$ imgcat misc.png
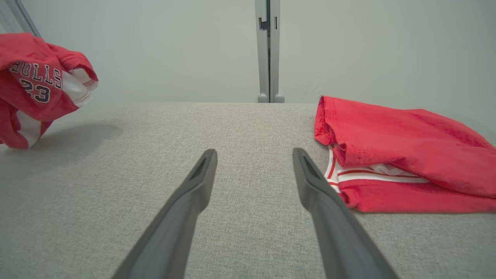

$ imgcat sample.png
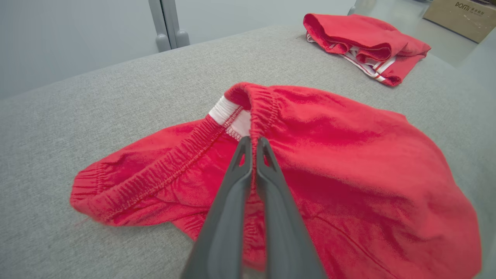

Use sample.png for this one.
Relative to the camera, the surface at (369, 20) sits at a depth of 39 cm.
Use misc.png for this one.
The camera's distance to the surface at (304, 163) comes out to 9 cm.
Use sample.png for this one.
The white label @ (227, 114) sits 15 cm from the camera.
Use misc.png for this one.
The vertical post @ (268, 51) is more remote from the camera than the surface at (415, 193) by 49 cm.
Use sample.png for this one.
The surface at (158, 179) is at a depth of 14 cm.
